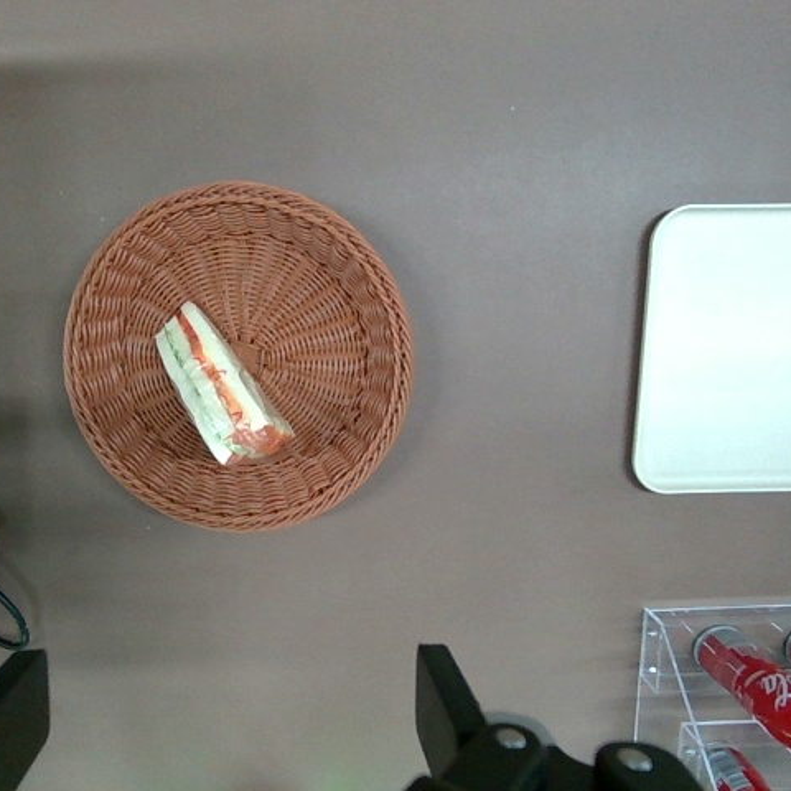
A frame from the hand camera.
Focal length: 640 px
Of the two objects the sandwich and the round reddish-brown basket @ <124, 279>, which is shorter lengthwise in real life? The sandwich
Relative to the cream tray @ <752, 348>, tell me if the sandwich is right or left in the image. Left
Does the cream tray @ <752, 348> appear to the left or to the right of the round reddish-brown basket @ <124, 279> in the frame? Right
